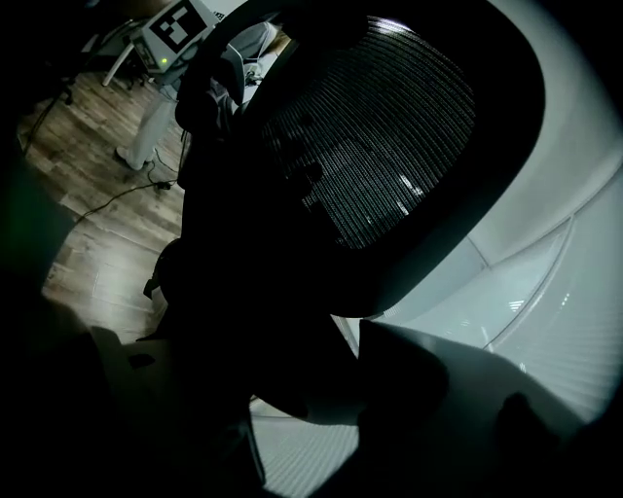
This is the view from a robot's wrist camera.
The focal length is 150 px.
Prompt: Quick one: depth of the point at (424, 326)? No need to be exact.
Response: 0.97 meters

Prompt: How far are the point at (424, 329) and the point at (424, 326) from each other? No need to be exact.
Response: 0.07 meters

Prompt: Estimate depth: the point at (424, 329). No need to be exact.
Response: 0.92 meters

